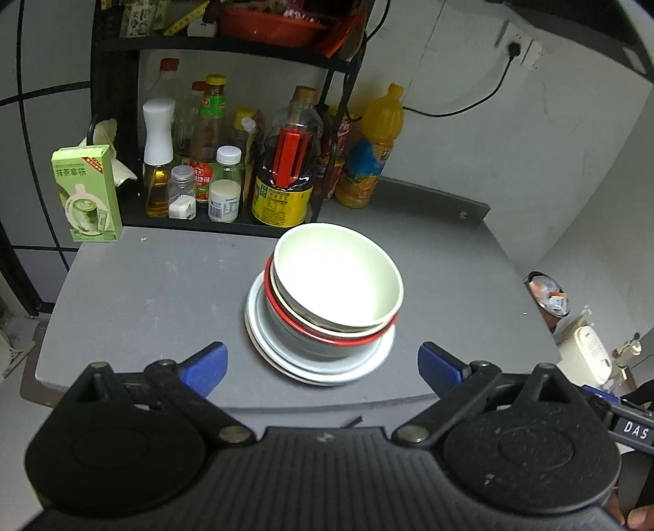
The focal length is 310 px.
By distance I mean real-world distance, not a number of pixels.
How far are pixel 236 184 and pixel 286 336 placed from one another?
277 millimetres

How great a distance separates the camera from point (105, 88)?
1.175ft

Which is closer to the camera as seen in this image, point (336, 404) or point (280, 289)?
point (280, 289)

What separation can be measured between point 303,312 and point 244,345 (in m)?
0.135

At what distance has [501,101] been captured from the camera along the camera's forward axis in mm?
560

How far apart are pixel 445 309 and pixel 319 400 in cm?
30.0

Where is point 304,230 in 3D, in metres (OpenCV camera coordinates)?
(-0.026, -0.054, 0.360)

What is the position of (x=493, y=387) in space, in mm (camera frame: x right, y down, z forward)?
(53, 35, 81)

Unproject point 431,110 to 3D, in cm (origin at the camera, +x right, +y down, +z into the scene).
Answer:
(23.7, -36.7, 57.7)

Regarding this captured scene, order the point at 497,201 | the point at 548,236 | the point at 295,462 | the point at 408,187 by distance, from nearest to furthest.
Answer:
the point at 295,462 → the point at 408,187 → the point at 497,201 → the point at 548,236

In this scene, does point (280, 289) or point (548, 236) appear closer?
point (280, 289)

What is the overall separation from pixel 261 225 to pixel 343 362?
281 millimetres

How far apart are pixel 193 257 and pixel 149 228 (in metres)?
0.107

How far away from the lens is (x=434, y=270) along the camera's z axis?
1.945 feet

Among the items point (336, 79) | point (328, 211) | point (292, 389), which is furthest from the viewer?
point (328, 211)

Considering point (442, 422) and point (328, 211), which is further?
point (328, 211)

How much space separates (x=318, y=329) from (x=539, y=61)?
2.618 ft

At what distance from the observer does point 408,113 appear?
0.581 meters

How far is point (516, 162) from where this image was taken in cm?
70.5

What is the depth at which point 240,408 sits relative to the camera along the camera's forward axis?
0.326 meters

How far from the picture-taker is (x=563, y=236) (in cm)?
99.2

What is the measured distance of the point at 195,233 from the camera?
0.478 meters

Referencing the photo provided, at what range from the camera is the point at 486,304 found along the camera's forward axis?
0.574m
